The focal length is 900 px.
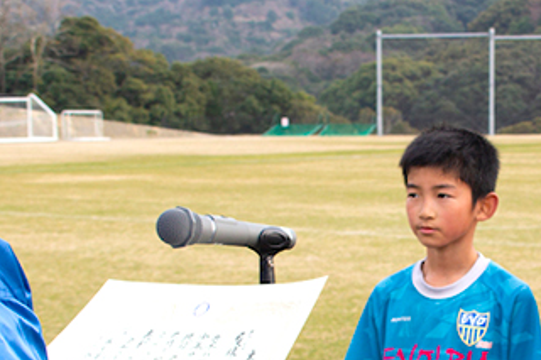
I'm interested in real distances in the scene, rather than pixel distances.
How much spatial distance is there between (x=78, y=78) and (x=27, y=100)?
1748 centimetres

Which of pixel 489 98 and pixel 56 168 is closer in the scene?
pixel 56 168

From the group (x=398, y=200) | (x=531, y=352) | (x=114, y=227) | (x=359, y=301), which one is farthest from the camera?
(x=398, y=200)

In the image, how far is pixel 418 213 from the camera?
2.11 m

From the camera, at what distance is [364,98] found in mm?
51646

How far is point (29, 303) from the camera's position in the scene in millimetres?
1057

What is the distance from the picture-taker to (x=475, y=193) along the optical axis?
2.19 metres

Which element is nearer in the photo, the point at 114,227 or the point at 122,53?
the point at 114,227

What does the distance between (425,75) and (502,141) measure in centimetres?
1441

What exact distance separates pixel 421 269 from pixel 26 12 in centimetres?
5771

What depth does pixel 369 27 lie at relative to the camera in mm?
73736

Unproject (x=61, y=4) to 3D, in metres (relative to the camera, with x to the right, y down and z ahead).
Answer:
(-13.26, -11.19, 61.53)

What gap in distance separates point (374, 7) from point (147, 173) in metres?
61.8

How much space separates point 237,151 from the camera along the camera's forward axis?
28236 mm

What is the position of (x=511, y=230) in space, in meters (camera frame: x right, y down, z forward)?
(2.60, 0.54, 9.48)

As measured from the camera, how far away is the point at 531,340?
6.35ft

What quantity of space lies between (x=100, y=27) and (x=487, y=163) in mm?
54872

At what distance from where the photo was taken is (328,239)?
930cm

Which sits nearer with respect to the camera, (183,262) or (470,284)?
(470,284)

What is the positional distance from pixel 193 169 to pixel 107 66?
36050mm

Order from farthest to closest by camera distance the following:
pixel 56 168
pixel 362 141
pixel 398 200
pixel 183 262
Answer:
pixel 362 141, pixel 56 168, pixel 398 200, pixel 183 262

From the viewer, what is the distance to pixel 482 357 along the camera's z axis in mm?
1956

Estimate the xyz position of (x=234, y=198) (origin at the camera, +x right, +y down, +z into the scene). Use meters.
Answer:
(-0.53, 0.28, 13.59)
